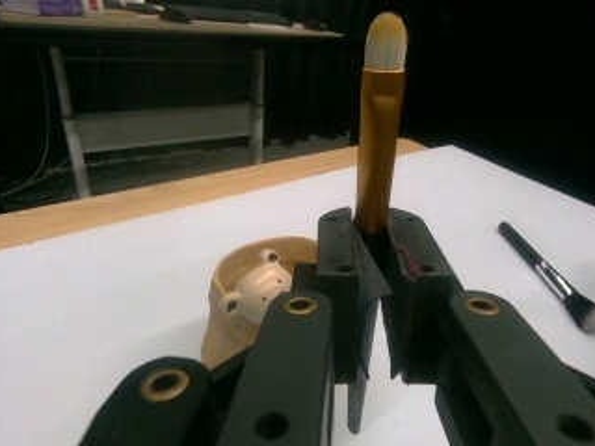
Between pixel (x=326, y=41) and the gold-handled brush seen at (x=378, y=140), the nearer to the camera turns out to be the gold-handled brush seen at (x=378, y=140).
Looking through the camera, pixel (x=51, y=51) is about 1.34 metres away.
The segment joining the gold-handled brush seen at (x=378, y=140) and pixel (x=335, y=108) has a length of 2.49 metres.
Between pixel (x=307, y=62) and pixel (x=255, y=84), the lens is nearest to pixel (x=255, y=84).
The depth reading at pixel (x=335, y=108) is 2.47 metres.
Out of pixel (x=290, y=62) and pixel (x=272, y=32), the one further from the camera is pixel (x=290, y=62).
